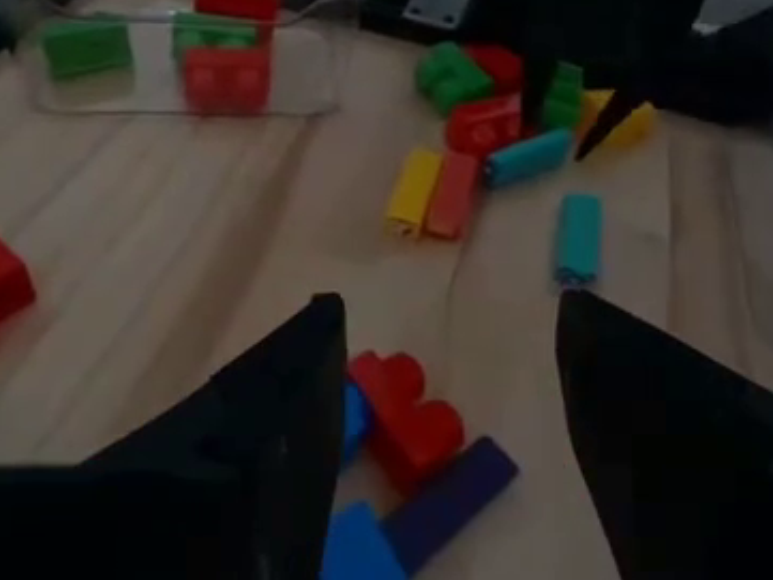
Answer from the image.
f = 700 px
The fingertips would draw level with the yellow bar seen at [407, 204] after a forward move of 34 centimeters.
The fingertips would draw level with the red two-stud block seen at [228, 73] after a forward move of 42 centimeters.
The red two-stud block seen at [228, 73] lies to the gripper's left.
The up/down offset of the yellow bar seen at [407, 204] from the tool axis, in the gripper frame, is 10 centimeters down.
